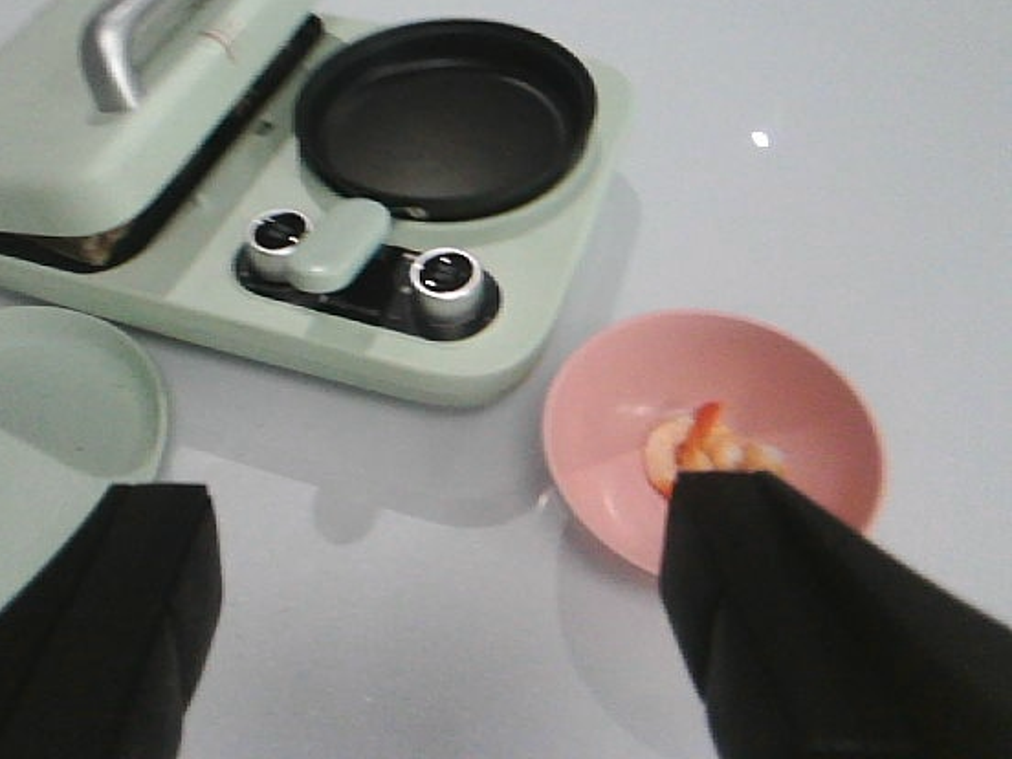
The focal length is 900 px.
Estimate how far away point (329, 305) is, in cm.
42.0
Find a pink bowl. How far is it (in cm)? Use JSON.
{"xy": [651, 365], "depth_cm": 40.9}
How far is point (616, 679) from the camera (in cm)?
36.2
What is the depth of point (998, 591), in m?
0.38
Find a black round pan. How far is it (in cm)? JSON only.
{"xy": [439, 118], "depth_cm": 51.5}
